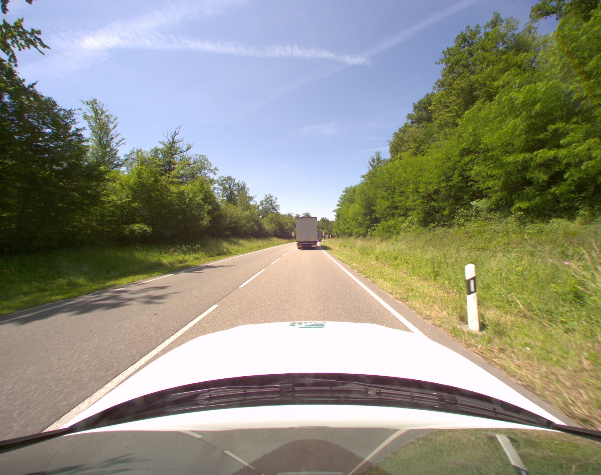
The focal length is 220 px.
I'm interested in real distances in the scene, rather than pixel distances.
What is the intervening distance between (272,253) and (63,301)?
16.3 meters

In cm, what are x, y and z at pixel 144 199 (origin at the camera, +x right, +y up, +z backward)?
(-1287, 292, -1806)

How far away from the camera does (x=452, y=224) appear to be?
15.5 m

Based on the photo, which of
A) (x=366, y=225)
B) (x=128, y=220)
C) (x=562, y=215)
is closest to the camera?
(x=562, y=215)

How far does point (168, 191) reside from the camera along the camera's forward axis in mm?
20250

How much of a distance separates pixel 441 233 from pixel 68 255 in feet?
70.6

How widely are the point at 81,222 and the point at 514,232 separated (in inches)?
931

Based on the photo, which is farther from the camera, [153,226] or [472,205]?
[153,226]

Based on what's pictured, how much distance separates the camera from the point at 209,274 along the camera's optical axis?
9800mm

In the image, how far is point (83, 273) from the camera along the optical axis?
10.3 m

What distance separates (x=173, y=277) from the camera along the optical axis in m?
9.07

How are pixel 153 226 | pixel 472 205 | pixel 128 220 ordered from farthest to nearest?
1. pixel 153 226
2. pixel 128 220
3. pixel 472 205

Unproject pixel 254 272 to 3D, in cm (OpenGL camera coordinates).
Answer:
(-220, -158, -985)

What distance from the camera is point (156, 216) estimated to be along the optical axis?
19.2 meters

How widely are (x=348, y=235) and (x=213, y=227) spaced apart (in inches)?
1043

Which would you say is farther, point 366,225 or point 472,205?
point 366,225

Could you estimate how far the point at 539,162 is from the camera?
33.4ft

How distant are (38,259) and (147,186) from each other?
10.3 meters

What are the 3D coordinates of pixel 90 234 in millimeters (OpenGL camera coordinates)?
(-13985, 90, -14662)

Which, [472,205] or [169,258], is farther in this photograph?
[169,258]

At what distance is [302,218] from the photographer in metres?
26.6

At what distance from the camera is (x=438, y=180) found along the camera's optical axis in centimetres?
1466

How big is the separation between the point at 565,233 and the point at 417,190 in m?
10.8
